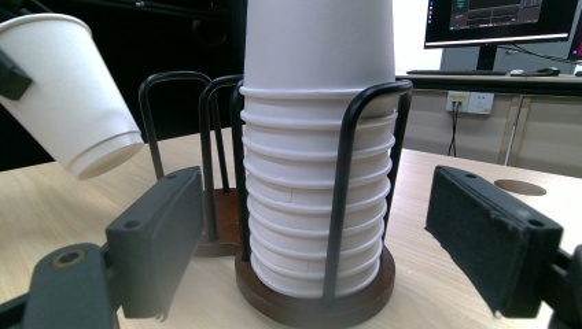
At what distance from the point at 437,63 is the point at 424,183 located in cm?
244.6

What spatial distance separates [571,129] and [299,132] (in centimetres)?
142.5

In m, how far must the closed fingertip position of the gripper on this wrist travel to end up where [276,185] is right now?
0.043

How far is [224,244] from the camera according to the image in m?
0.220

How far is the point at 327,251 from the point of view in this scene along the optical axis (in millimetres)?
150

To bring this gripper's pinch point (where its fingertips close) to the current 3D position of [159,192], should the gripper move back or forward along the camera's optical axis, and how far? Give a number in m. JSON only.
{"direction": "back", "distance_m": 0.034}

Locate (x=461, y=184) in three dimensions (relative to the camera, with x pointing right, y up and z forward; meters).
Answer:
(0.050, -0.006, 0.087)

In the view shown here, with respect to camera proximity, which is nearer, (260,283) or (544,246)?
(544,246)

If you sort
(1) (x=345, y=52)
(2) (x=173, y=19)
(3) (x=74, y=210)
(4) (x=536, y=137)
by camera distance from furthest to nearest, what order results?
1. (2) (x=173, y=19)
2. (4) (x=536, y=137)
3. (3) (x=74, y=210)
4. (1) (x=345, y=52)

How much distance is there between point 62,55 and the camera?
0.224 metres

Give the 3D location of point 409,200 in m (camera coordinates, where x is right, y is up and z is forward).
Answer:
(0.126, -0.039, 0.316)

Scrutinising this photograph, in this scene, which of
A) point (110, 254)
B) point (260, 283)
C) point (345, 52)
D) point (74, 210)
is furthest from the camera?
point (74, 210)

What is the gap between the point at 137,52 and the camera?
4.044 feet

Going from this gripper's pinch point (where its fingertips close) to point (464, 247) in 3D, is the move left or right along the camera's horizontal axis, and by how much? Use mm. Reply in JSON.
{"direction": "right", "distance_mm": 41}

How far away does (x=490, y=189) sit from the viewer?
82 mm

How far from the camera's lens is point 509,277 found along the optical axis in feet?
0.223

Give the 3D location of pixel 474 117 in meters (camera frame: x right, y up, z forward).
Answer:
(0.795, 0.203, 1.283)

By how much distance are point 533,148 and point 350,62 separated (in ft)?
4.700

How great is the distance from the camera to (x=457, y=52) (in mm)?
2201

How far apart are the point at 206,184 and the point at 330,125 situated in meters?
0.113

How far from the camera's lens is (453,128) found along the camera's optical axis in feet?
4.401

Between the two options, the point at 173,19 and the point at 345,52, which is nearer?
the point at 345,52

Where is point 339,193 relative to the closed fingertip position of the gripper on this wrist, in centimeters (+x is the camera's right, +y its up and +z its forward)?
(1.4, -0.7, 2.4)

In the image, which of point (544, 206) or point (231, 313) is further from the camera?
point (544, 206)

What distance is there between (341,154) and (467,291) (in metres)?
0.136

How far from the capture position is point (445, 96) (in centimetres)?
133.0
